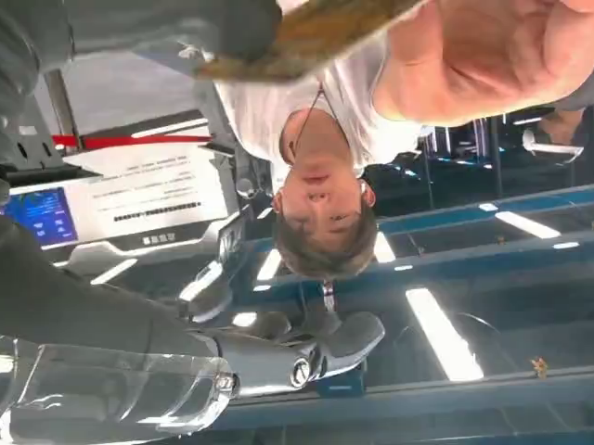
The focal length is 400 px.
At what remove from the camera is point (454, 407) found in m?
2.27

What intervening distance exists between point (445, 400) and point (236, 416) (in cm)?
122.5

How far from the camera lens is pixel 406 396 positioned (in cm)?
230.0

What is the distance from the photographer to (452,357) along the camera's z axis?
2617 millimetres

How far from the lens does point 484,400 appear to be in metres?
2.23

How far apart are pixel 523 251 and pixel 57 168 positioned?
399.5 centimetres

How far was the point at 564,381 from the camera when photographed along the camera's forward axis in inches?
83.64

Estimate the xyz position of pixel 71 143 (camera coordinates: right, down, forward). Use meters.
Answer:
(-1.014, -0.357, 1.753)

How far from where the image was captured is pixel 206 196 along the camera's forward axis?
200.18 inches

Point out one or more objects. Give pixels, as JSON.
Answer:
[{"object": "card", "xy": [303, 31]}]

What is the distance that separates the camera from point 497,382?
2237mm

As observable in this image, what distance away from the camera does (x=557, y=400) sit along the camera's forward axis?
2.15 meters

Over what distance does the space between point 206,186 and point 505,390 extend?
3.92 m

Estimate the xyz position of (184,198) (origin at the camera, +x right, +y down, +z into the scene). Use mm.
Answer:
(-1452, -305, 5110)

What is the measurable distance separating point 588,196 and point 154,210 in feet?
17.18
